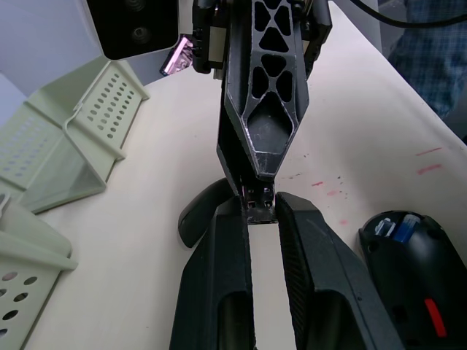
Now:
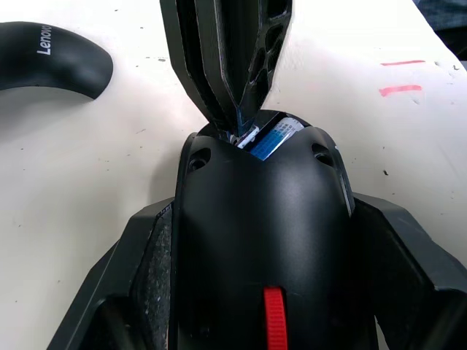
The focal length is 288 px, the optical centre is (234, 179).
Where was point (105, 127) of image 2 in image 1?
hidden
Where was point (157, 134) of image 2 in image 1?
hidden
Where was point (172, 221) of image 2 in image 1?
on the gripper
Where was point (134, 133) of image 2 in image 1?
hidden
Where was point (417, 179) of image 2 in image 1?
[445, 219]
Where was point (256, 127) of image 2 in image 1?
moved
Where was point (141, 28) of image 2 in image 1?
hidden
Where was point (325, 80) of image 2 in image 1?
[383, 172]
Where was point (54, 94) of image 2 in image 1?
hidden
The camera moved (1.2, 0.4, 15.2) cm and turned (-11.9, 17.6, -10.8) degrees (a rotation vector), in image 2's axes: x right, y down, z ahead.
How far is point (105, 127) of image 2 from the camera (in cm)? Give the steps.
In image 1: hidden, so can't triangulate
Depth by eye ≈ 14.2 cm
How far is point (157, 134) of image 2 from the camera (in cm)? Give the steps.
In image 1: hidden, so can't triangulate
Depth by eye ≈ 13.6 cm
